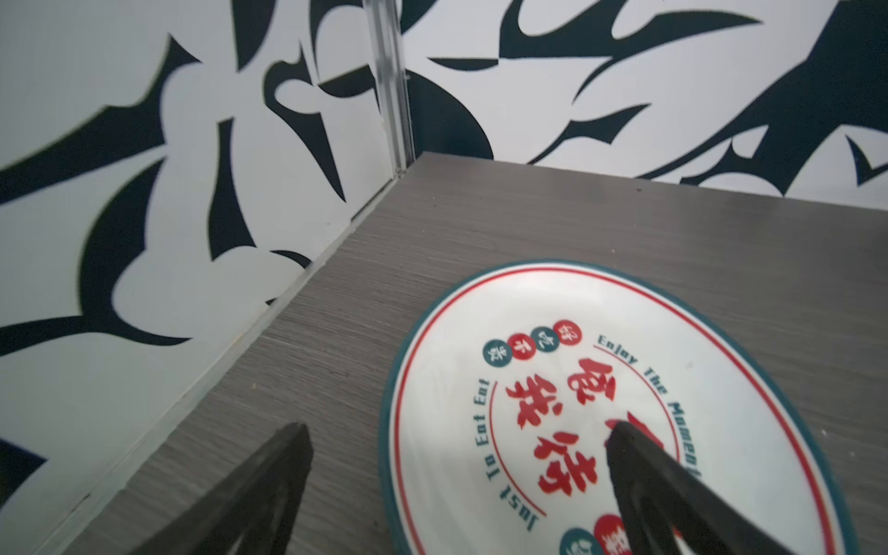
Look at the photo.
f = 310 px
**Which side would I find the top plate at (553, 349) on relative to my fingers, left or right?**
Right.

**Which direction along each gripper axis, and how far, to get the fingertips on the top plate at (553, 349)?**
0.062 metres right, 0.040 metres down and 0.086 metres forward.

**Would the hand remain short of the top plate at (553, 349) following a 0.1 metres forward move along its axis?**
No.

